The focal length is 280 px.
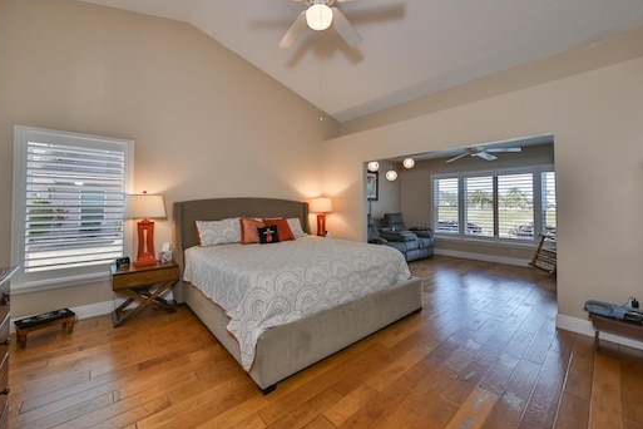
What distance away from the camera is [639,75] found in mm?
2561

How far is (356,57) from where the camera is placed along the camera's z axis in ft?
12.3

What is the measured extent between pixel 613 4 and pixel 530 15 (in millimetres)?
603

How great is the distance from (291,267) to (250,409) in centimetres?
96

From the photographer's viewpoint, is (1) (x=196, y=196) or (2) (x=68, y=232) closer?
(2) (x=68, y=232)

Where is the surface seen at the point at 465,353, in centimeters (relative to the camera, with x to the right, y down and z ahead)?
(122, 117, 257)

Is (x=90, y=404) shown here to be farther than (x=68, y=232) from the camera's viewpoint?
No

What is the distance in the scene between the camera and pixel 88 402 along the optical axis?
1865 millimetres

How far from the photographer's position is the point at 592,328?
2.90 metres

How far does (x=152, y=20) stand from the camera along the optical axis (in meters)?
3.34

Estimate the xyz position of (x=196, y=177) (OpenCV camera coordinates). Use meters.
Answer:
(-1.78, -0.54, 3.85)

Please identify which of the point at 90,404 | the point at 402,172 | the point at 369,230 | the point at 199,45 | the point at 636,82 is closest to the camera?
the point at 90,404

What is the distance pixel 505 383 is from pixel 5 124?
4887 millimetres

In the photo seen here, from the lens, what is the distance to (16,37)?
2.55 metres

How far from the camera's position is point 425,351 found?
2.57 metres

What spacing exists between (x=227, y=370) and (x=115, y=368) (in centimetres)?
89

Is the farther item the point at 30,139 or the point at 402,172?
the point at 402,172

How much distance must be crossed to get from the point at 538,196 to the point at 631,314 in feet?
12.1

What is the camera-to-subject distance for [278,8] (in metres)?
3.17

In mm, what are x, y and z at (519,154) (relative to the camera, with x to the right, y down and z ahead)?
(3909, -1217, 5776)

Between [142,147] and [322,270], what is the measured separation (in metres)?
2.76

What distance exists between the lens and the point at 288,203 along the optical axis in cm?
485

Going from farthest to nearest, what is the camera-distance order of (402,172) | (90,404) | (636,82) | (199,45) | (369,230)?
1. (402,172)
2. (369,230)
3. (199,45)
4. (636,82)
5. (90,404)
